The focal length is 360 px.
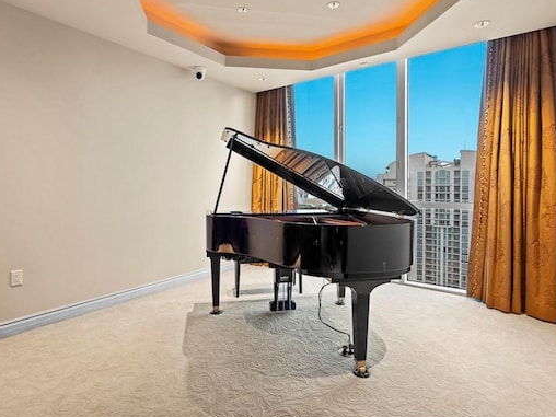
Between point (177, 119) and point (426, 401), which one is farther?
point (177, 119)

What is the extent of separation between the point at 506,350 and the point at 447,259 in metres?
1.50

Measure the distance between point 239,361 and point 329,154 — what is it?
10.0ft

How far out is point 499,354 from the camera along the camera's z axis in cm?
248

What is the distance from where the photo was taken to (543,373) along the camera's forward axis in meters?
2.23

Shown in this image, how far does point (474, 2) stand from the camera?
259 cm

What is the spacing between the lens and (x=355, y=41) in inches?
150

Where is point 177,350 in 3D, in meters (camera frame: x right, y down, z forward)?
(-0.68, 0.96, 2.46)

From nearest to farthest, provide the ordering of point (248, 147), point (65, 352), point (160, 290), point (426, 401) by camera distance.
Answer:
point (426, 401)
point (65, 352)
point (248, 147)
point (160, 290)

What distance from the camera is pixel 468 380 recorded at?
214 centimetres

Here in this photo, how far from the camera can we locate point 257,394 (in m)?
1.97

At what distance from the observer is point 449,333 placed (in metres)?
2.82

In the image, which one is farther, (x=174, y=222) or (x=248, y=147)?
(x=174, y=222)

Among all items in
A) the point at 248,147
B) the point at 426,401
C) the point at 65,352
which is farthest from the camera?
the point at 248,147

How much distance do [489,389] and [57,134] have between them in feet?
11.4

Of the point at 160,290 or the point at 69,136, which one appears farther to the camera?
the point at 160,290

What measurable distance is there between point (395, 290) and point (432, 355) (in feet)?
4.97

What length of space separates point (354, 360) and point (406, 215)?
41.0 inches

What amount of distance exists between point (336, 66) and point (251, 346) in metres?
3.00

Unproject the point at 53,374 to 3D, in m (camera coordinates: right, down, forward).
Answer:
(-1.31, 0.97, 2.12)

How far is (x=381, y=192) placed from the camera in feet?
8.44

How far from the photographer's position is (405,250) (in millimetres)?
2160

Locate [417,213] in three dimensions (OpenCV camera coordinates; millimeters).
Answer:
(944, 35, 2496)
